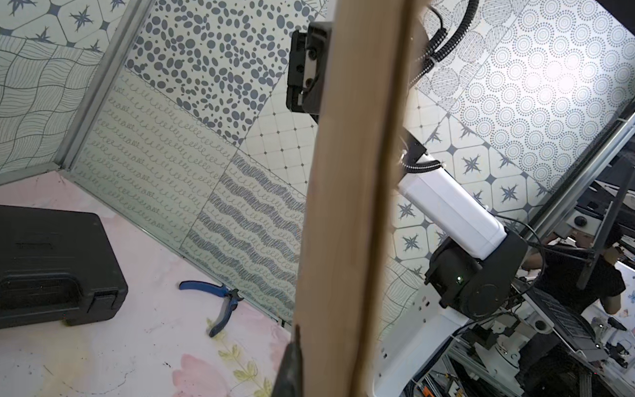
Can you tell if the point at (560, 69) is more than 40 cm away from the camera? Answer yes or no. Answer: yes
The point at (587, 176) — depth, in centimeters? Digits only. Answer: 76.9
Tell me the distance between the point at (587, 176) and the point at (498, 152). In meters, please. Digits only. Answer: 0.196
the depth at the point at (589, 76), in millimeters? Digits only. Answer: 730
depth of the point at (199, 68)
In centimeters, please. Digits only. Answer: 74.1
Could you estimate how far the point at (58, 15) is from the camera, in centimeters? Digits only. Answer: 53.9
